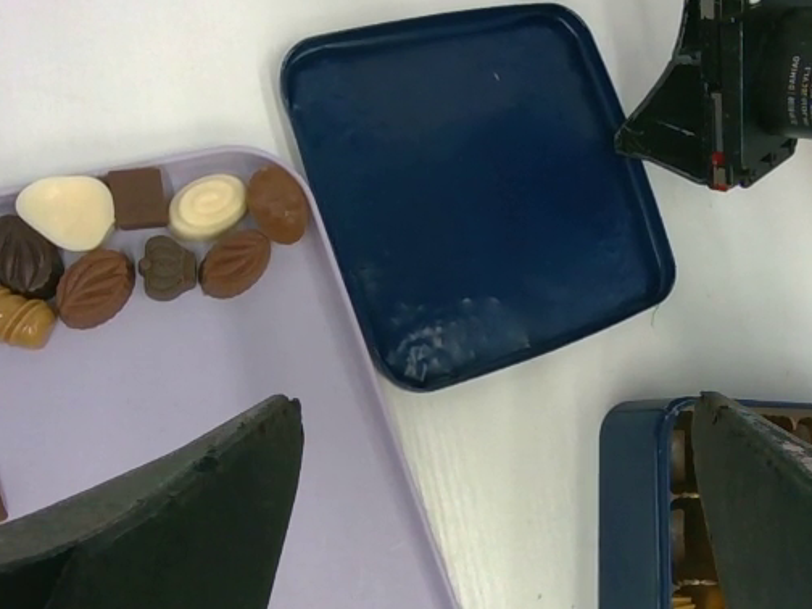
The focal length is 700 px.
Moving the lilac tray at x=310, y=529 horizontally to reach the flat dark blue lid: right or left? -> right
Which direction in the image, down or up, should the flat dark blue lid be moved toward the lilac tray at x=310, y=529? -> down
